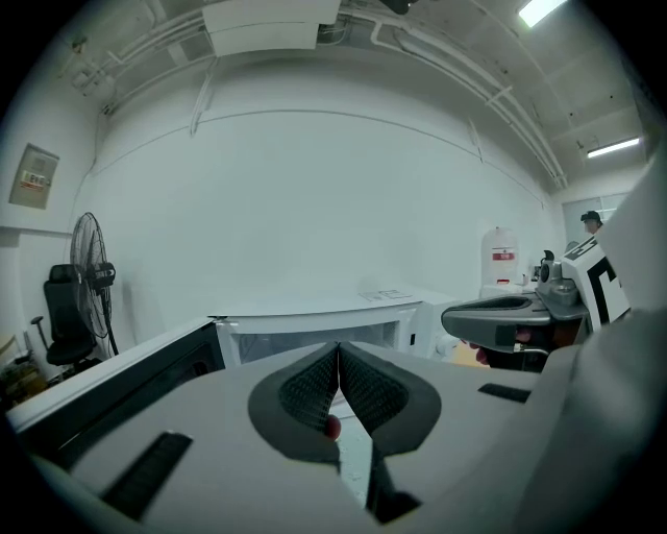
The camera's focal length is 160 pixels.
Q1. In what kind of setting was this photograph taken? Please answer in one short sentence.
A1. It was taken indoors, in a white-walled room with exposed pipes along the ceiling.

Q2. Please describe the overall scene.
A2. A wide-angle view shows a pair of dark, textured gripper fingers in the foreground of a white-walled room. A black office chair and a standing fan are on the left, while a large clear bottle and grey equipment are on the right. A person wearing a dark cap is partly visible in the background at the far right.

Q3. distance camera point <341, 202>
A3. Approx. 86.5cm

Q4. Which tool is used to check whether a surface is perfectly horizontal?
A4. A spirit level

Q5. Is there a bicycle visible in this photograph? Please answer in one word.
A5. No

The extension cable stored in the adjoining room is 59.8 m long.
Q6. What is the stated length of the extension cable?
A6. 59.8 m

Q7. Distance of the point @ <313, 317> from camera < 30cm? (Y/N)
A7. Y

